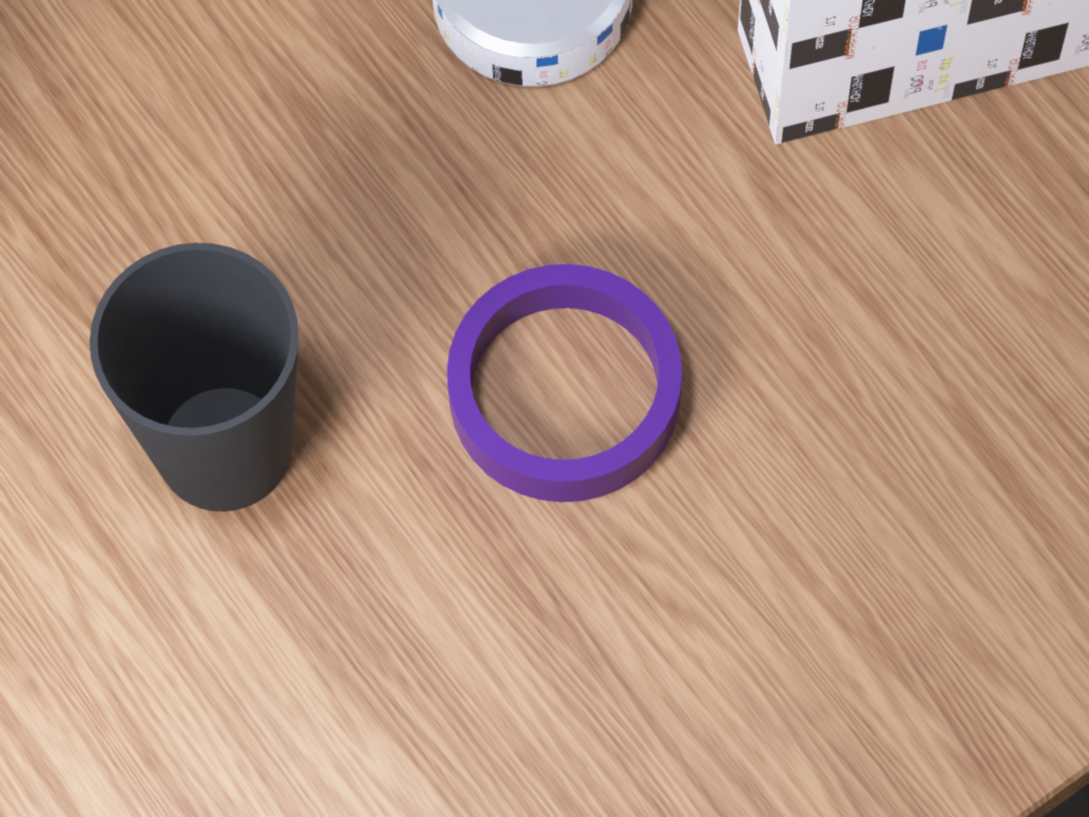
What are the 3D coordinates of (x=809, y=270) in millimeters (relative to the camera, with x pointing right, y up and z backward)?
(110, 57, -1460)

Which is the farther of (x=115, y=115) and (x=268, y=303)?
(x=115, y=115)

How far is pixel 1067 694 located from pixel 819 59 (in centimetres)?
27.2

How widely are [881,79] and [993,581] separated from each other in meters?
0.212

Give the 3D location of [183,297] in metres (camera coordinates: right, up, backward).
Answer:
(-0.140, 0.043, -1.371)

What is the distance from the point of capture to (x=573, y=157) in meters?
1.481

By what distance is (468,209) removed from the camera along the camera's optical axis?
57.98 inches

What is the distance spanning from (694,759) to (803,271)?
0.214 meters

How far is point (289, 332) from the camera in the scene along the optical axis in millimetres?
1333

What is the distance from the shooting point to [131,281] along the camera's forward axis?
134.2 centimetres

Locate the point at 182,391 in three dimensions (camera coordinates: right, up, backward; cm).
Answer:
(-14.6, 0.7, -143.0)

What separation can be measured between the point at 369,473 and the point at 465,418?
4.8cm

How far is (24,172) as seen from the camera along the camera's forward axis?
1482 millimetres

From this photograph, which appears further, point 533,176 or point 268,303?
point 533,176

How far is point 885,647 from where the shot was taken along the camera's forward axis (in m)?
1.399

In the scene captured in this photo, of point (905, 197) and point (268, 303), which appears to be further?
point (905, 197)

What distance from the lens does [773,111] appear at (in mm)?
1464

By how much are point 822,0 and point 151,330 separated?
0.955 feet

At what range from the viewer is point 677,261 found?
1462 millimetres

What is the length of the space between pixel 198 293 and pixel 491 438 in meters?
0.132

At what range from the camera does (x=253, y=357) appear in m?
1.408
